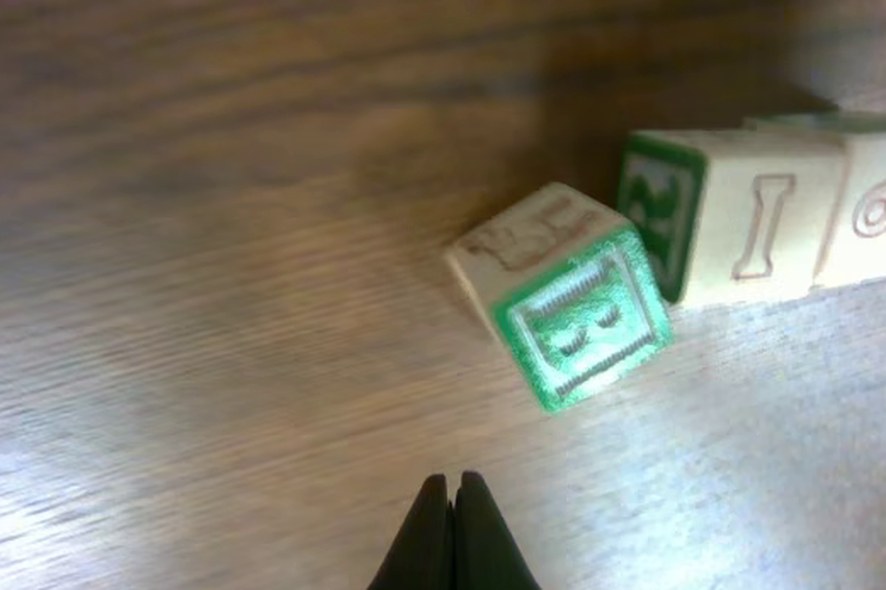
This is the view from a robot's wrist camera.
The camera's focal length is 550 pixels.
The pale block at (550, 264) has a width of 3cm.
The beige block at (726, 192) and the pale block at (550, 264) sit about 3cm from each other.
